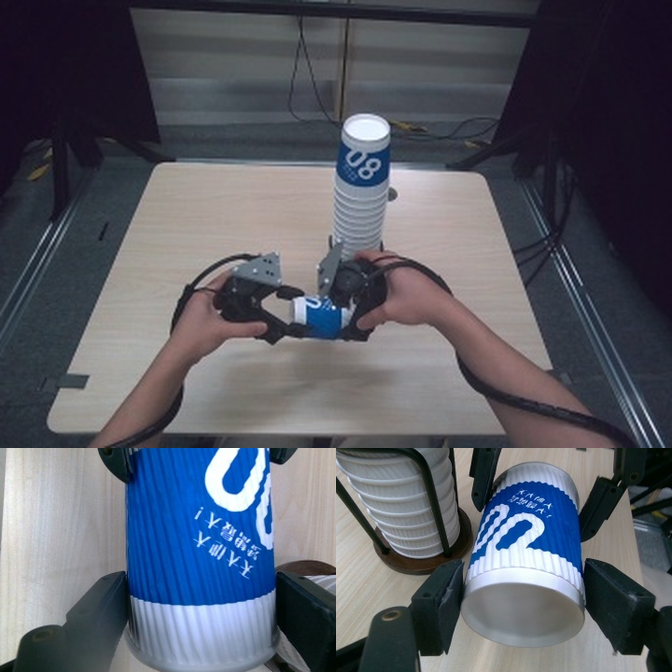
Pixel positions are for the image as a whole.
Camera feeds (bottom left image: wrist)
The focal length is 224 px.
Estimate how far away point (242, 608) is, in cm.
6.6
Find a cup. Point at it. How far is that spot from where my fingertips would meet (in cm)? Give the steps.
Where the fingertips would meet: pixel (197, 588), depth ≈ 11.2 cm
Cup: pixel (199, 551), depth ≈ 6.2 cm
Ahead = object depth − fingertip depth = 6.2 − 11.2 = -5.0 cm
Right of the fingertips ≈ -0.3 cm
Down from the fingertips ≈ -1.4 cm
Distance = √(ahead² + right² + down²) = √((-5.0)² + (-0.3)² + (-1.4)²) = 5.2 cm
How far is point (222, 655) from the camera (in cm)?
6.6
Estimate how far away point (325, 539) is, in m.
0.205
